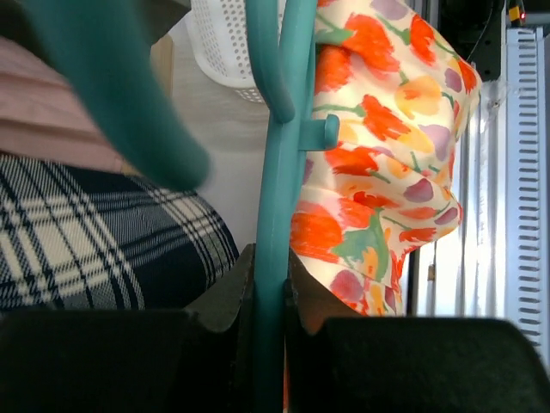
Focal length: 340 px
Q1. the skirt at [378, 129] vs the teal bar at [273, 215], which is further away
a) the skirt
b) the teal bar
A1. a

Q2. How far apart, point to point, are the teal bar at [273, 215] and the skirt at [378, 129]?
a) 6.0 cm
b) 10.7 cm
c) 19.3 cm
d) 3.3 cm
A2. b

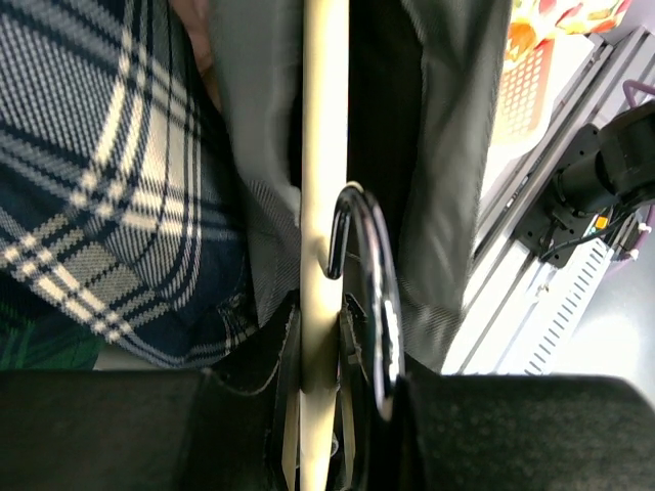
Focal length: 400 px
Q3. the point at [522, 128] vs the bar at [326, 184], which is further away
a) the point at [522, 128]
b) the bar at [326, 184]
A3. a

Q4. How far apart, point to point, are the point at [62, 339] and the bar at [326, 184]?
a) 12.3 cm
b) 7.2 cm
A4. a

